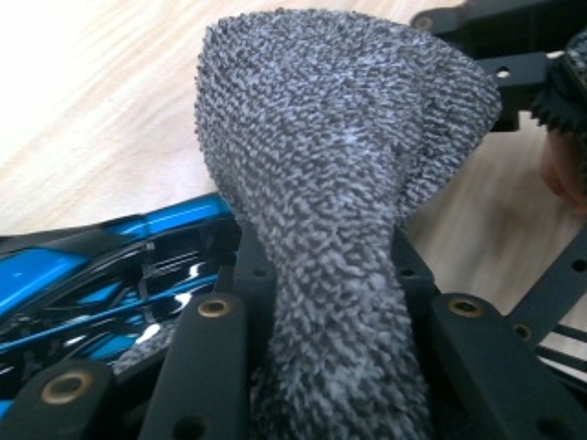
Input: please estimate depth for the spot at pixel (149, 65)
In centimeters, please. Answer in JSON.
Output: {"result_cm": 18.1}
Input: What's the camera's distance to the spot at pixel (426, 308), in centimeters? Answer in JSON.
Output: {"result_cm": 7.6}
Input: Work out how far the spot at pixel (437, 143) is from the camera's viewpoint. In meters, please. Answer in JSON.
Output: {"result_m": 0.103}
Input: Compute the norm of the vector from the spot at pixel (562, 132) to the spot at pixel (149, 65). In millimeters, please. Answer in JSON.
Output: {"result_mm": 165}
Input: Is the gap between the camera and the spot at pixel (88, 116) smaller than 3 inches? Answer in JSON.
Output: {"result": false}
